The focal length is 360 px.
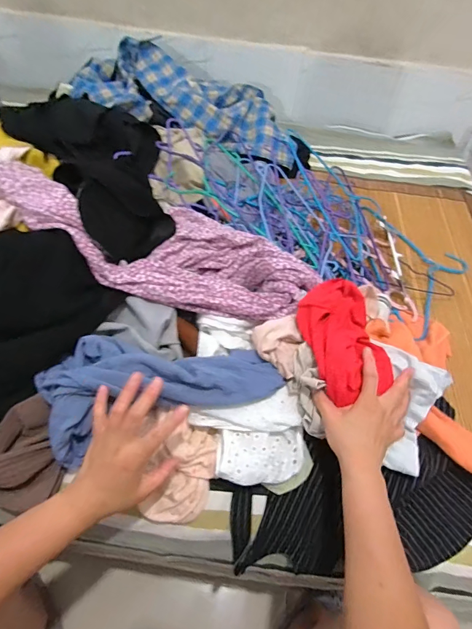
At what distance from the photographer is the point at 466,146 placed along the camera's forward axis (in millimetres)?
1235

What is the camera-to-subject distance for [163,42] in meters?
1.096

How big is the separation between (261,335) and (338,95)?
1.088 m

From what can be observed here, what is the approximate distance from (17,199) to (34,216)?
0.039 metres

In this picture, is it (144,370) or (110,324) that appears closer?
(144,370)

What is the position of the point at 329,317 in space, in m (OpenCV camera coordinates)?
(0.134, 0.005, 0.518)

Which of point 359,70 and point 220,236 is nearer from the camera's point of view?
point 220,236

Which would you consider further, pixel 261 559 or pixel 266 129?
pixel 266 129

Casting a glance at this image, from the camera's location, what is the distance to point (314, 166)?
1.068 meters

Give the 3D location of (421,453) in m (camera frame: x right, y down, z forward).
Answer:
(0.271, 0.202, 0.530)

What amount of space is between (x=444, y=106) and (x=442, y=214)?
49.0 centimetres

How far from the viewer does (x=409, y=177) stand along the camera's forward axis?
1.092 m

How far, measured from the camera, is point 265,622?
0.758 metres

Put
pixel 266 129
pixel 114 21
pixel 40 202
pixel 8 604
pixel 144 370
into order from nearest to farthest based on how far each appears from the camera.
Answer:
pixel 144 370
pixel 40 202
pixel 8 604
pixel 266 129
pixel 114 21

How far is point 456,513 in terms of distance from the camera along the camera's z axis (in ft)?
1.673

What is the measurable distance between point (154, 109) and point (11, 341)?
0.781 m

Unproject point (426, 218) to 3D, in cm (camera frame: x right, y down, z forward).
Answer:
(51.8, -26.0, 98.6)

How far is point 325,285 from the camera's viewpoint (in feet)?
1.737

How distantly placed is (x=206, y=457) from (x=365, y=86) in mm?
1275

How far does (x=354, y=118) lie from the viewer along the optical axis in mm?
1266

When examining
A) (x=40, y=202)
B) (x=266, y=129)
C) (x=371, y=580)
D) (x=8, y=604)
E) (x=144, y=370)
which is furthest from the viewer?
(x=266, y=129)

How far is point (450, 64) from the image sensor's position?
1151 mm

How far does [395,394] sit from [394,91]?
3.803ft
